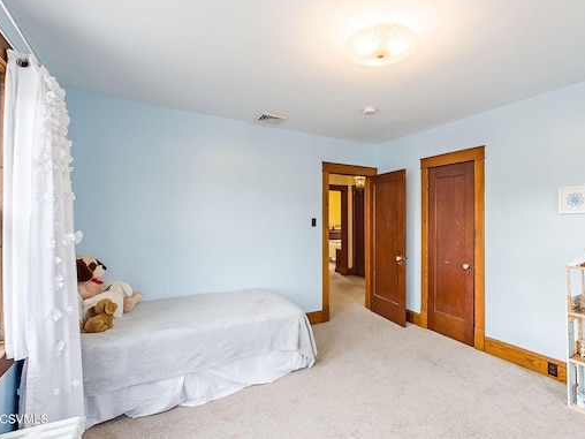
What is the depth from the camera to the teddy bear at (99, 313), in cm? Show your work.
Edges: (82, 320), (113, 320)
Actual span across the line of sight ≈ 22.7 cm
Span in pixels = 113 - 82 = 31 px
Focal length ≈ 310 px
Depth = focal length * actual span / span in pixels = 310 * 22.7 / 31 = 227.0 cm
